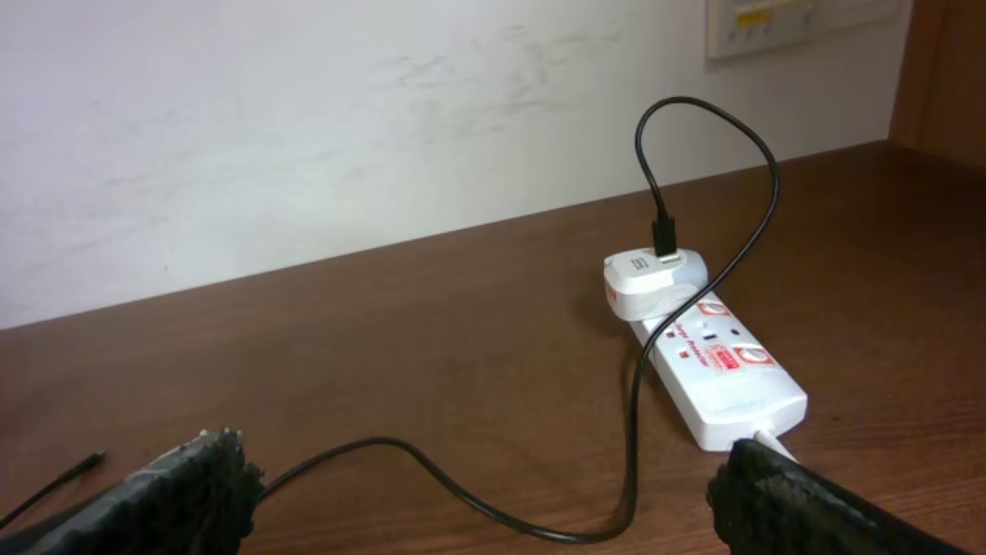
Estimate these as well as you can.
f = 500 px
<question>Estimate the distance from the fingertips to the power strip at (737,395). Use cm. No need to be exact.</question>
<answer>24 centimeters</answer>
